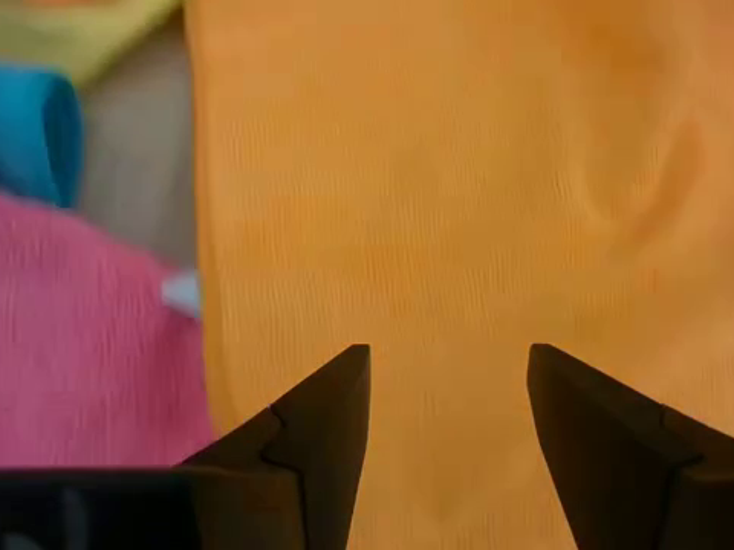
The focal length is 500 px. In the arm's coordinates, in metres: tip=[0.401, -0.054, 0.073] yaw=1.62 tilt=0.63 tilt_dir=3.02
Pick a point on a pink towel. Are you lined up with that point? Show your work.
Pink towel: at (66, 373)
Spot straight below the gripper: (418, 381)
Offset right in the picture ~ -0.108 m
Offset up in the picture ~ 0.000 m
Picture right, in the arm's axes = (cos(yaw), sin(yaw)) = (cos(1.62), sin(1.62)) = (-0.049, 0.999)
Picture up, in the arm's axes = (-sin(yaw), cos(yaw)) = (-0.999, -0.049)
Move = offset right * picture right + offset up * picture up = -0.108 * (-0.049, 0.999) + 0.000 * (-0.999, -0.049) = (0.005, -0.108) m
New position = tip + move = (0.401, -0.054) + (0.005, -0.108) = (0.406, -0.162) m
Length of the move = sqrt(0.005**2 + (-0.108)**2) = 0.108 m
Lined up (within 0.02 m)? 0.108 >= 0.02, so no
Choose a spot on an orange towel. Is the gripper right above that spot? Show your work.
Orange towel: at (575, 174)
Spot straight below the gripper: (418, 381)
Offset right in the picture ~ 0.064 m
Offset up in the picture ~ 0.084 m
Picture right, in the arm's axes = (cos(yaw), sin(yaw)) = (cos(1.62), sin(1.62)) = (-0.049, 0.999)
Picture up, in the arm's axes = (-sin(yaw), cos(yaw)) = (-0.999, -0.049)
Move = offset right * picture right + offset up * picture up = 0.064 * (-0.049, 0.999) + 0.084 * (-0.999, -0.049) = (-0.087, 0.060) m
New position = tip + move = (0.401, -0.054) + (-0.087, 0.060) = (0.314, 0.006) m
Length of the move = sqrt((-0.087)**2 + 0.060**2) = 0.106 m
Lined up (within 0.02 m)? 0.106 >= 0.02, so no
